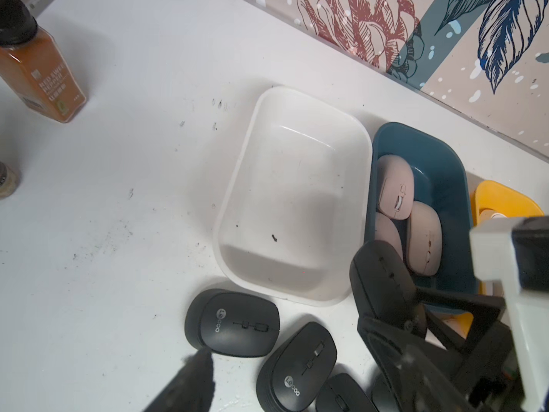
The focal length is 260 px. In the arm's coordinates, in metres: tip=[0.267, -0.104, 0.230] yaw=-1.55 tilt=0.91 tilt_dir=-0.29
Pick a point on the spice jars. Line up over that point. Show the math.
Spice jars: at (34, 70)
Where the gripper would land: (237, 336)
Gap right in the picture: about -0.206 m
Gap up in the picture: about 0.212 m
Picture right, in the arm's axes = (cos(yaw), sin(yaw)) = (cos(-1.55), sin(-1.55)) = (0.021, -1.000)
Picture up, in the arm's axes = (-sin(yaw), cos(yaw)) = (1.000, 0.021)
Move = gap right * picture right + gap up * picture up = -0.206 * (0.021, -1.000) + 0.212 * (1.000, 0.021) = (0.208, 0.210) m
Goal = tip + move = (0.267, -0.104) + (0.208, 0.210) = (0.475, 0.106) m
Length of the move = sqrt(0.208^2 + 0.210^2) = 0.296 m
Lined up already (within 0.02 m)? 0.296 >= 0.02, so no
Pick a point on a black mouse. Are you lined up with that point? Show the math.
Black mouse: at (378, 277)
Where the gripper would land: (237, 336)
Gap right in the picture: about 0.093 m
Gap up in the picture: about 0.042 m
Picture right, in the arm's axes = (cos(yaw), sin(yaw)) = (cos(-1.55), sin(-1.55)) = (0.021, -1.000)
Picture up, in the arm's axes = (-sin(yaw), cos(yaw)) = (1.000, 0.021)
Move = gap right * picture right + gap up * picture up = 0.093 * (0.021, -1.000) + 0.042 * (1.000, 0.021) = (0.044, -0.092) m
Goal = tip + move = (0.267, -0.104) + (0.044, -0.092) = (0.311, -0.196) m
Length of the move = sqrt(0.044^2 + (-0.092)^2) = 0.102 m
Lined up (within 0.02 m)? 0.102 >= 0.02, so no
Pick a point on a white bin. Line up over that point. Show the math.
White bin: at (290, 192)
Where the gripper would land: (237, 336)
Gap right in the picture: about 0.060 m
Gap up in the picture: about 0.168 m
Picture right, in the arm's axes = (cos(yaw), sin(yaw)) = (cos(-1.55), sin(-1.55)) = (0.021, -1.000)
Picture up, in the arm's axes = (-sin(yaw), cos(yaw)) = (1.000, 0.021)
Move = gap right * picture right + gap up * picture up = 0.060 * (0.021, -1.000) + 0.168 * (1.000, 0.021) = (0.169, -0.056) m
Goal = tip + move = (0.267, -0.104) + (0.169, -0.056) = (0.436, -0.160) m
Length of the move = sqrt(0.169^2 + (-0.056)^2) = 0.178 m
Lined up already (within 0.02 m)? 0.178 >= 0.02, so no
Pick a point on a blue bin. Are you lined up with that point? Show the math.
Blue bin: at (417, 145)
Where the gripper would land: (237, 336)
Gap right in the picture: about 0.256 m
Gap up in the picture: about 0.256 m
Picture right, in the arm's axes = (cos(yaw), sin(yaw)) = (cos(-1.55), sin(-1.55)) = (0.021, -1.000)
Picture up, in the arm's axes = (-sin(yaw), cos(yaw)) = (1.000, 0.021)
Move = gap right * picture right + gap up * picture up = 0.256 * (0.021, -1.000) + 0.256 * (1.000, 0.021) = (0.261, -0.251) m
Goal = tip + move = (0.267, -0.104) + (0.261, -0.251) = (0.528, -0.355) m
Length of the move = sqrt(0.261^2 + (-0.251)^2) = 0.362 m
Lined up (within 0.02 m)? 0.362 >= 0.02, so no
